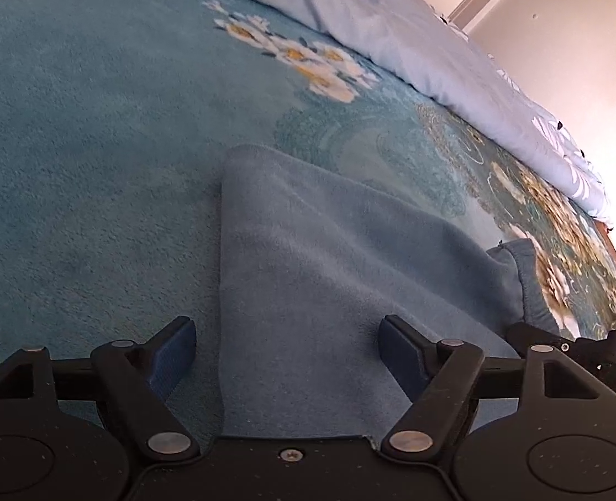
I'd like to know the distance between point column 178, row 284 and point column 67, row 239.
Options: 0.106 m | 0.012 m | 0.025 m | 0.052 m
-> 0.052 m
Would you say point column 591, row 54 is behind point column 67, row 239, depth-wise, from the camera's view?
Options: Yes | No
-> Yes
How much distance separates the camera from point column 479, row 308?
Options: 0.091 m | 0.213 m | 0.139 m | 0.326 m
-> 0.213 m
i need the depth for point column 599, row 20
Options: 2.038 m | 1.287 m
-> 2.038 m
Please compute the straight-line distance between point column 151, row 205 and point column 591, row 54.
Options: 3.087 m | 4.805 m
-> 3.087 m
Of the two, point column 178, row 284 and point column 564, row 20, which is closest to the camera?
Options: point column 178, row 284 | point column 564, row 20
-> point column 178, row 284
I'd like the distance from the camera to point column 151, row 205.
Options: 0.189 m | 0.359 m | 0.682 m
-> 0.189 m
